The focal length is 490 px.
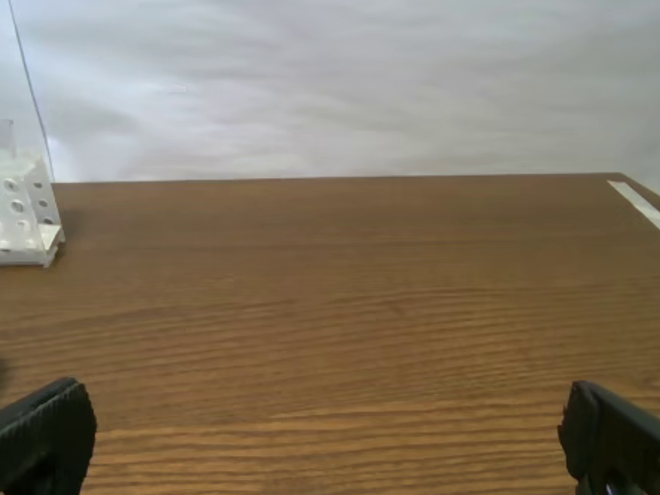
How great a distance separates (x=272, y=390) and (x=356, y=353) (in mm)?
71

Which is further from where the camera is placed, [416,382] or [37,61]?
[37,61]

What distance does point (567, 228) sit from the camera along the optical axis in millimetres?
560

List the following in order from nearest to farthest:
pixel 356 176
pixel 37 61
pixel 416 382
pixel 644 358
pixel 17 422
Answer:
pixel 17 422, pixel 416 382, pixel 644 358, pixel 37 61, pixel 356 176

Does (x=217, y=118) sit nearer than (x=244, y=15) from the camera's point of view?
No

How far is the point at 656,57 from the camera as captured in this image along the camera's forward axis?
640 millimetres

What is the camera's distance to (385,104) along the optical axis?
2.011ft

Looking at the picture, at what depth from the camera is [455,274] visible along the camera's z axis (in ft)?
1.521

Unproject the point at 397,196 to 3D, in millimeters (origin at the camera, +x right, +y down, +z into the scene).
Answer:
(84, -62, 606)

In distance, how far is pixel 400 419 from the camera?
311 millimetres

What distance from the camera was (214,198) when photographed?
578mm

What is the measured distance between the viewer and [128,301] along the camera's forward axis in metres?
0.403

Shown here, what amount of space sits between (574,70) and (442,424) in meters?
0.527

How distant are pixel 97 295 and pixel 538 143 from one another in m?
0.586

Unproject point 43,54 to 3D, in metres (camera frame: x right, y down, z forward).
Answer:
(-0.305, -0.206, 0.517)

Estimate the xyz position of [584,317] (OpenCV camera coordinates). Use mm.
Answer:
(219, 60, 417)

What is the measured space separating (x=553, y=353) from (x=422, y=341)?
101mm

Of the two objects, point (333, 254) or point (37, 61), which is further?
point (37, 61)

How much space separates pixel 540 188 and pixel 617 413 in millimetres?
633

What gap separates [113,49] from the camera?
0.528 m

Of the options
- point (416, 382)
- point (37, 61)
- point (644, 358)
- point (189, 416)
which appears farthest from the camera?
point (37, 61)

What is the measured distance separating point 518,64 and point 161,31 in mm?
426

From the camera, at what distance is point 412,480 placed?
0.897ft
